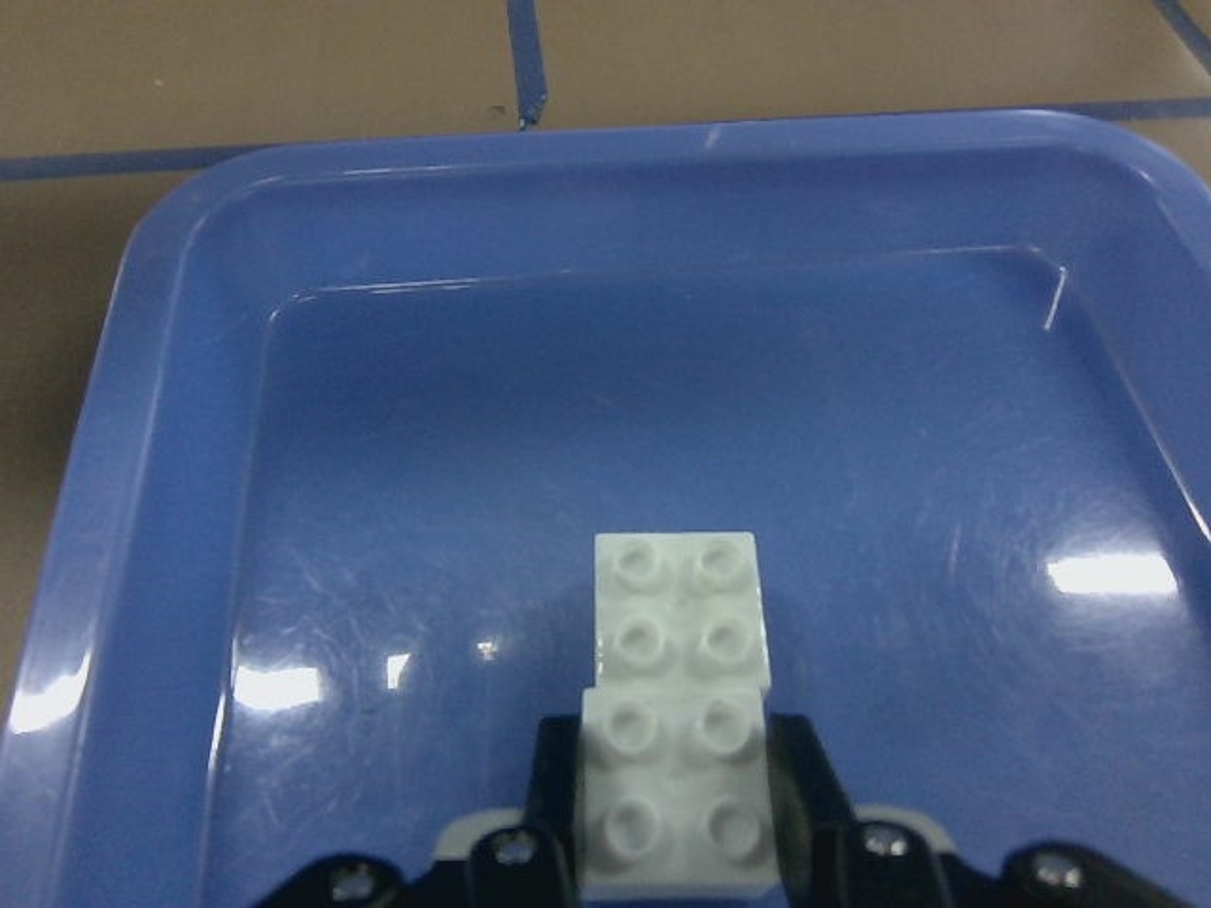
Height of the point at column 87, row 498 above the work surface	31 mm
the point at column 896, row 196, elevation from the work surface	20 mm
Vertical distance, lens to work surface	176 mm
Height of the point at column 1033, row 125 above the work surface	33 mm
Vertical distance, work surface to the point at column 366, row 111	0 mm
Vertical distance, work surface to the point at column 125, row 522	29 mm
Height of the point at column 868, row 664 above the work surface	0 mm
